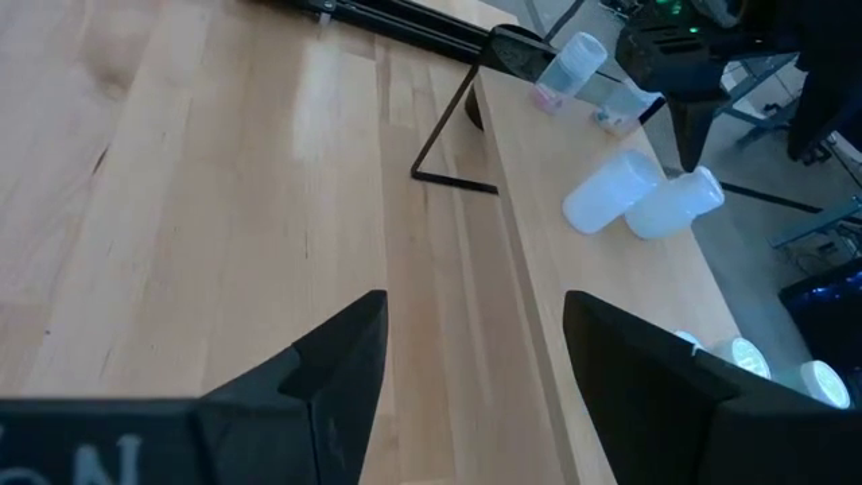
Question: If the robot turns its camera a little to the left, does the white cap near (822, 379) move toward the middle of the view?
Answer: No

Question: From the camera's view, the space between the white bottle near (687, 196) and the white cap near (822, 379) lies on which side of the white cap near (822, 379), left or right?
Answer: Left

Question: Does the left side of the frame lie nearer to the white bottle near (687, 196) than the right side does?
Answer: No

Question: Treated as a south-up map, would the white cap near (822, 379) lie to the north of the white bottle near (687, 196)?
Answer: Yes

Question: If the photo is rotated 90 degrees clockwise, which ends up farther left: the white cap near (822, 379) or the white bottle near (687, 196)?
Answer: The white cap

